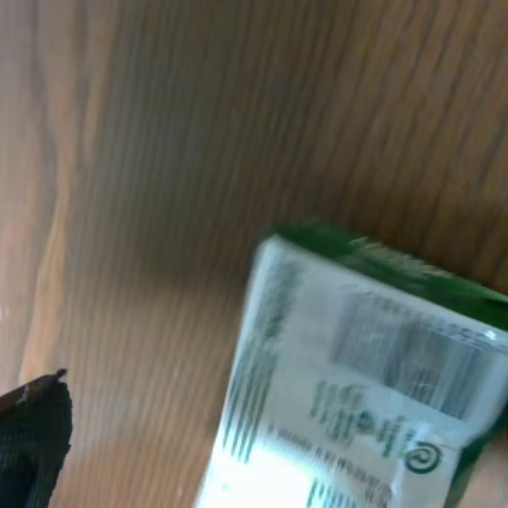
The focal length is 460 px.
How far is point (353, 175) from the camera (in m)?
0.108
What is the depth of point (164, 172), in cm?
13.5
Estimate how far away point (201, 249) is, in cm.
13.4
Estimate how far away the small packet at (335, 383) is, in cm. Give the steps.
Physical size ≈ 5.0 cm
Edges: (235, 359), (499, 424)
Size in pixels = √((499 - 235)² + (424 - 359)²) = 272 px
Depth = focal length × physical size / size in pixels = 460 × 5.0 / 272 = 8.5 cm
